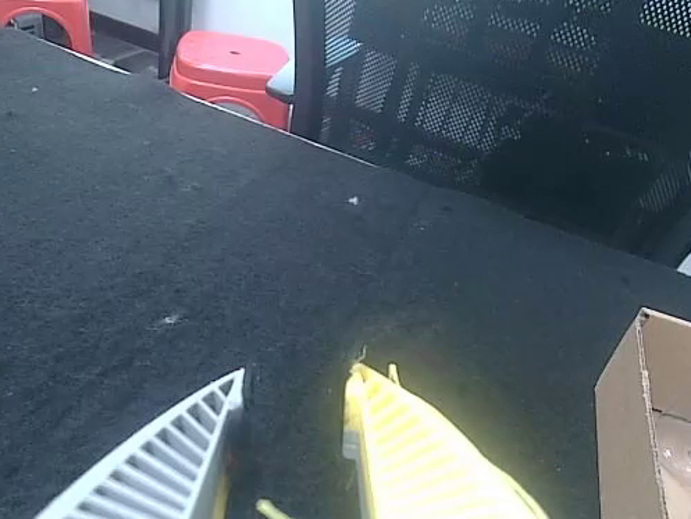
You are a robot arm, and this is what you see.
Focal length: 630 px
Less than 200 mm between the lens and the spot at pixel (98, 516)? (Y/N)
Y
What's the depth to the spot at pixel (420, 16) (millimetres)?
577 mm
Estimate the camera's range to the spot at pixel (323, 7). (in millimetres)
604 mm
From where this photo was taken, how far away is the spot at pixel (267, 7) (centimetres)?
198.6 cm
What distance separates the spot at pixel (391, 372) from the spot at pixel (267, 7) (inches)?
74.7 in
